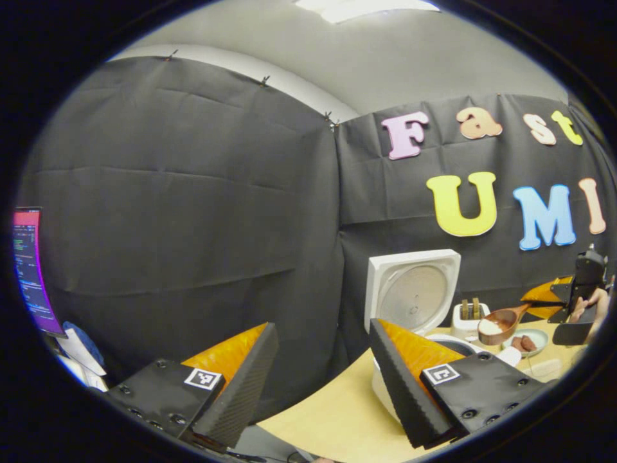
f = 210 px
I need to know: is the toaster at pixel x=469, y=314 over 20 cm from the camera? yes
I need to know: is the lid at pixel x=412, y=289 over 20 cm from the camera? yes
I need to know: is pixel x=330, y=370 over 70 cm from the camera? yes
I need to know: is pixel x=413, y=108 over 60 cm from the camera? yes
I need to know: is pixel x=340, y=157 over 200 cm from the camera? no
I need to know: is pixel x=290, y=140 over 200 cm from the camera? no
